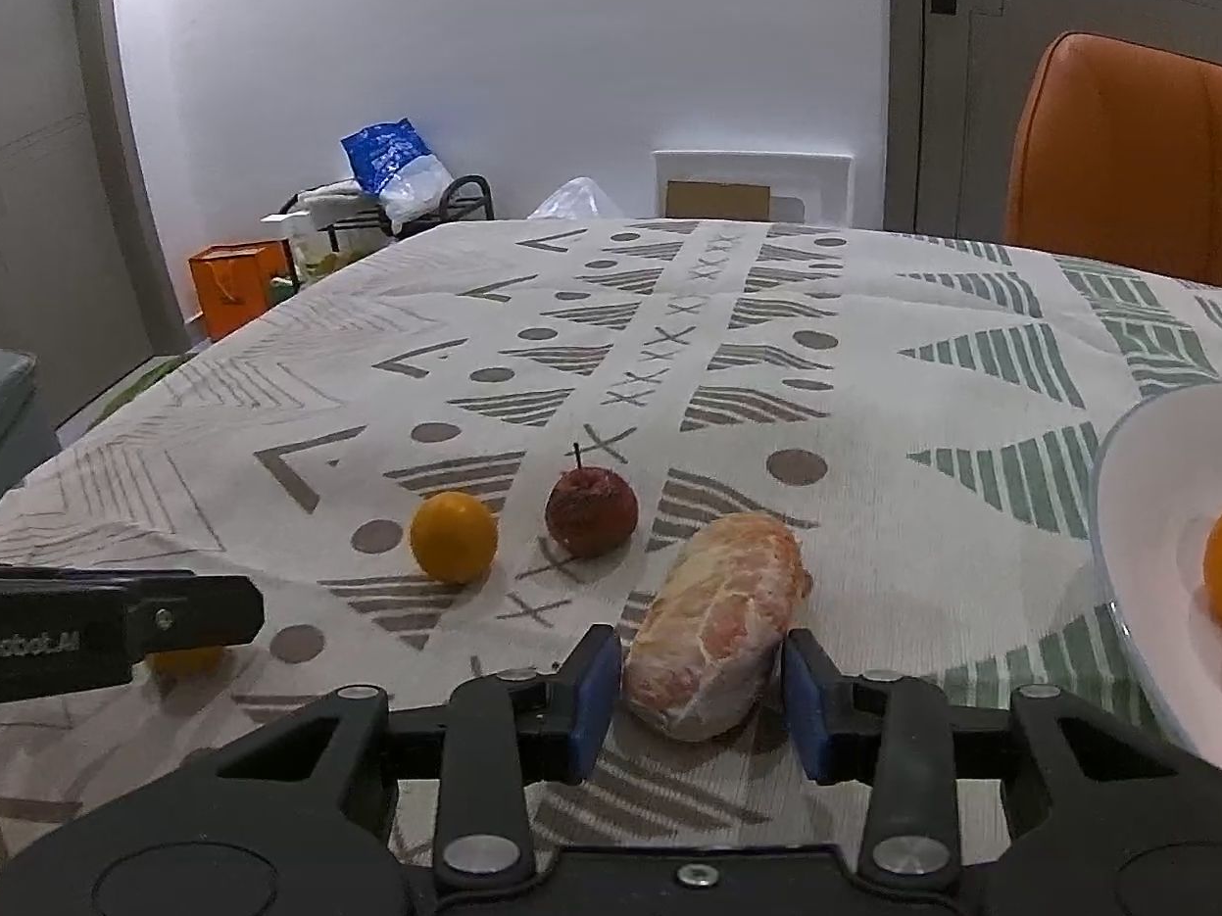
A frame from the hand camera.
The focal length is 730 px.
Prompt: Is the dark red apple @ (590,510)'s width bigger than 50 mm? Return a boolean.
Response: false

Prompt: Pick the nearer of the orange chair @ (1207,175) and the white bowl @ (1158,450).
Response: the white bowl

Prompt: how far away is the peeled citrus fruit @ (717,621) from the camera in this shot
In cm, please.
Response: 14.0 cm

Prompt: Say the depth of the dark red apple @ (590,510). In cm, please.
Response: 20.2 cm

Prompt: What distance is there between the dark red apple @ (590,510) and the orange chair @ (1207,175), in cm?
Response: 71.3 cm

